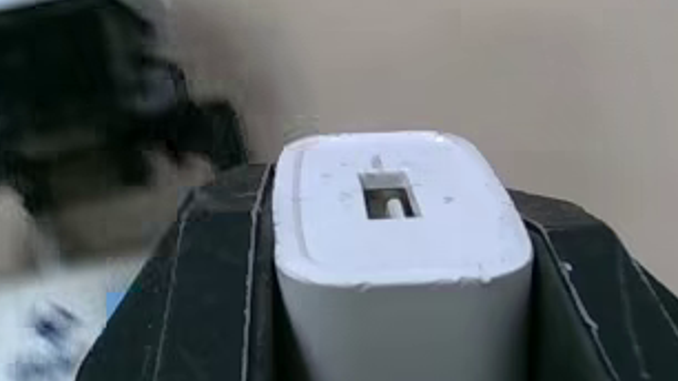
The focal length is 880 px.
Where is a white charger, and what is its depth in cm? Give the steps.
Position in the image: (399, 235)
Edge pixels: (289, 376), (524, 376)
Size in pixels = 524 - 289 = 235 px
Physical size ~ 2.0 cm
Depth = focal length * physical size / size in pixels = 880 * 2.0 / 235 = 7.5 cm
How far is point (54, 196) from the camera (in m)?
0.232
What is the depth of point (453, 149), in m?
0.090
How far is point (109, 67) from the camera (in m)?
0.202
